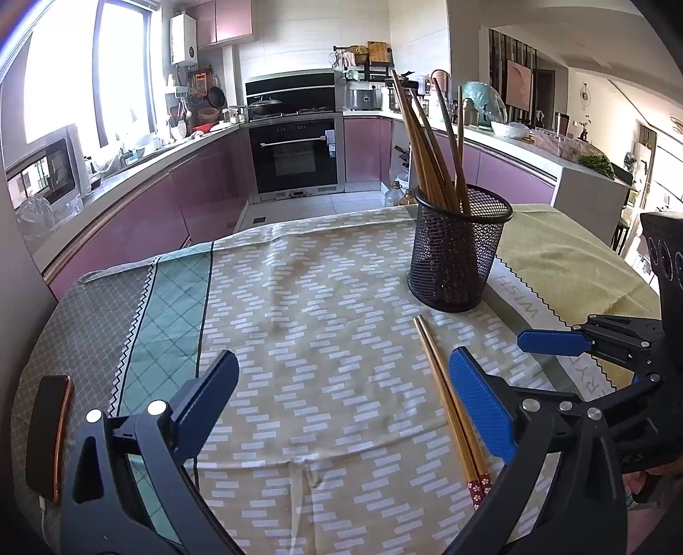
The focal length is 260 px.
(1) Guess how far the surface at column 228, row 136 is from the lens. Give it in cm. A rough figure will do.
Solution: ~170 cm
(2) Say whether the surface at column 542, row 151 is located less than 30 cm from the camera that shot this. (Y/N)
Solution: N
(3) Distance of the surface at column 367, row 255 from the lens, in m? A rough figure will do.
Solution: ~0.30 m
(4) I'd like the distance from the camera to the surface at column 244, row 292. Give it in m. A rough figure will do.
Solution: ~0.26 m
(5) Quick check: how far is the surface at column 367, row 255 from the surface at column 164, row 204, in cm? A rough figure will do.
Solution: ~89 cm
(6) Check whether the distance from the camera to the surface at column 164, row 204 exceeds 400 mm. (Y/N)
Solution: Y
